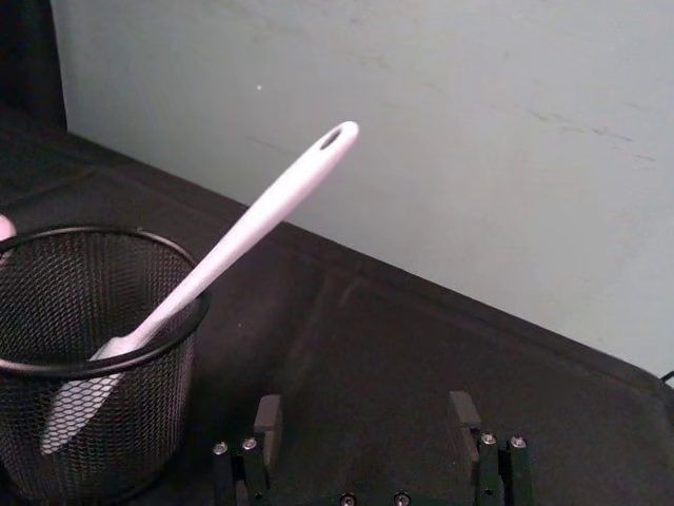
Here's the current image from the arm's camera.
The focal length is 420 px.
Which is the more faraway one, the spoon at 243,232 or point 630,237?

point 630,237

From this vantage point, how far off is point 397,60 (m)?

0.611 m

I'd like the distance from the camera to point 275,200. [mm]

145 mm

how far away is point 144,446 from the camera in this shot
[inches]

6.9 in

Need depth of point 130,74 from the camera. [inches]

29.9 in

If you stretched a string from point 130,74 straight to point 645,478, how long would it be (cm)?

90.3 cm

